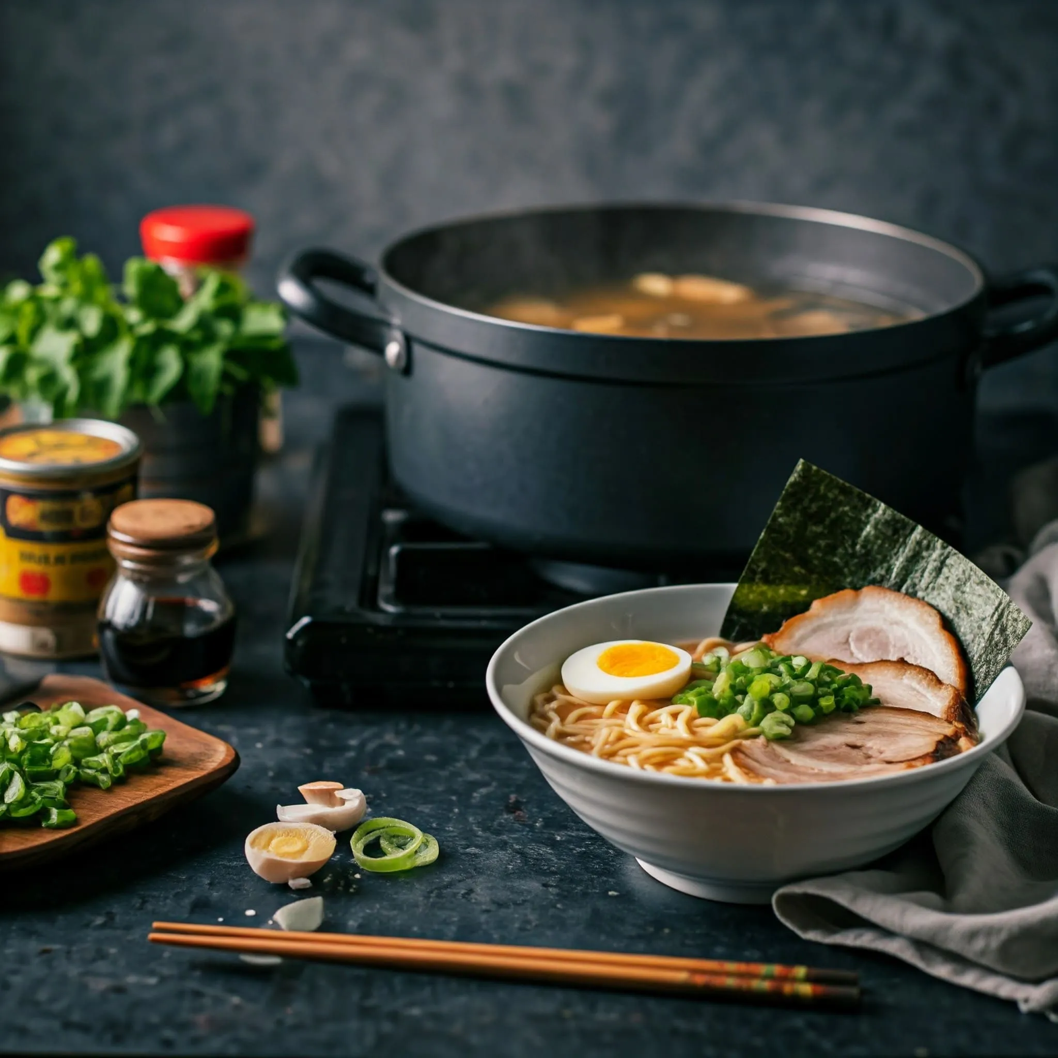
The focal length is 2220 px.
### How broad is the soy sauce bottle in meters? Answer in JSON.
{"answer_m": 0.053}

### I'd like to know the width of the metal plant pot located at [202, 456]. Measure in meters. Answer in JSON.
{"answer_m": 0.069}

### Distance, the chashu pork slice located at [852, 746] to the metal plant pot located at [202, 456] in meters? Answer in JSON.
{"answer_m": 0.380}

### Of the jar with red lid located at [214, 250] and the soy sauce bottle, name the bigger one. Answer in JSON.
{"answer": "jar with red lid"}

### which of the jar with red lid located at [214, 250] and the white ceramic bowl does the camera see from farther away
Answer in JSON.
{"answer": "jar with red lid"}

### Out of the wooden chopsticks and the chashu pork slice located at [852, 746], which has the greater longest dimension? Answer in JSON.
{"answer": "wooden chopsticks"}

